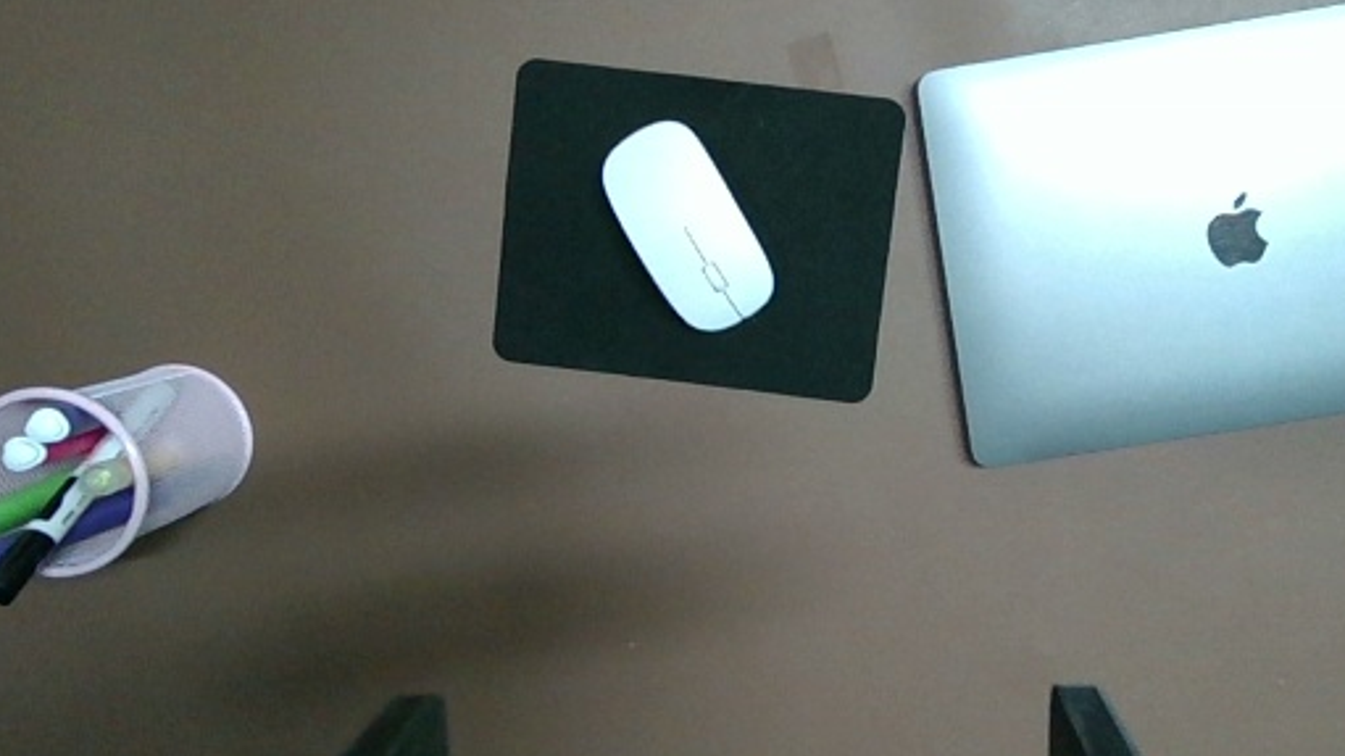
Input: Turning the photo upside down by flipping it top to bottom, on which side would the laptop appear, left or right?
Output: right
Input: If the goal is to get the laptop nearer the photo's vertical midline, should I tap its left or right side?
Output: right
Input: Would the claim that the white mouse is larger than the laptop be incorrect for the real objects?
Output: yes
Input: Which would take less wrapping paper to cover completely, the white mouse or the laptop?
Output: the white mouse
